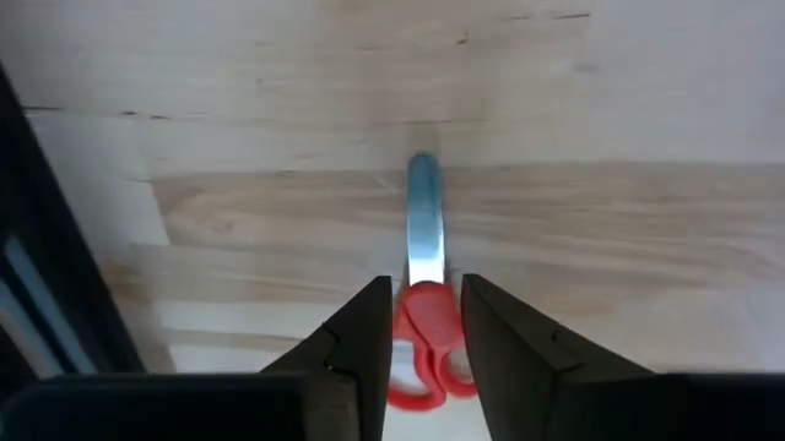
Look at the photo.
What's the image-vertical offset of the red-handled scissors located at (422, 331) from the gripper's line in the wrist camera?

24 mm down

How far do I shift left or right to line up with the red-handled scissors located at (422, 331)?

1 mm left

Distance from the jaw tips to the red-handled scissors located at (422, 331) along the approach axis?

16 mm

